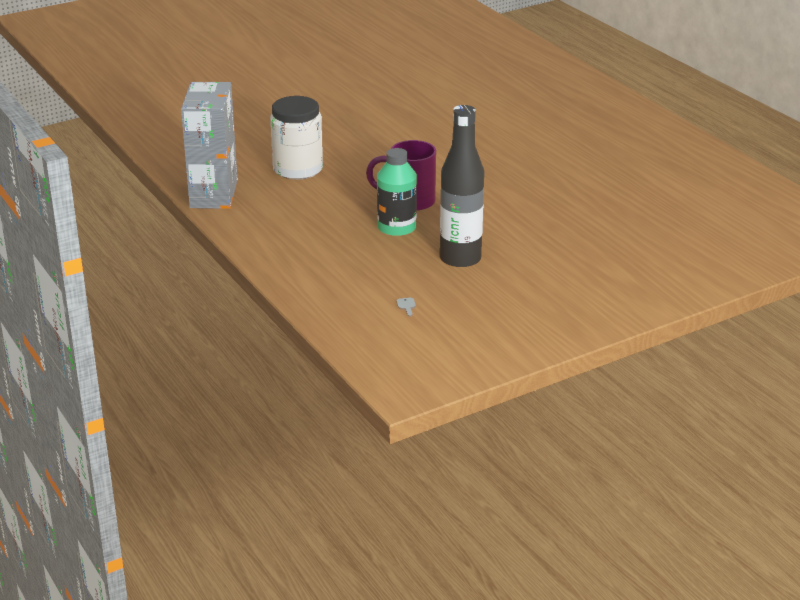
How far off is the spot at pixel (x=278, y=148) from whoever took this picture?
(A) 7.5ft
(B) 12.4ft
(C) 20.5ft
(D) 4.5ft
A
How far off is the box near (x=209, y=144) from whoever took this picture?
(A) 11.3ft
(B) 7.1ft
B
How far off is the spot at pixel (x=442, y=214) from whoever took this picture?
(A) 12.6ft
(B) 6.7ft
B
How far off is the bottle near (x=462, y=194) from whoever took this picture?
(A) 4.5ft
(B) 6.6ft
B
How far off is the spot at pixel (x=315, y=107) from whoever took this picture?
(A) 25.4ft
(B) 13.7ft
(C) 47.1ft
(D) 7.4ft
D
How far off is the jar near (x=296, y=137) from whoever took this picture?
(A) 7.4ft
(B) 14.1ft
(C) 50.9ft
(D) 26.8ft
A
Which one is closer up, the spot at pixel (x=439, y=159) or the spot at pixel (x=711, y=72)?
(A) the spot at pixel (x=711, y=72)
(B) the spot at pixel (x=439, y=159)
B
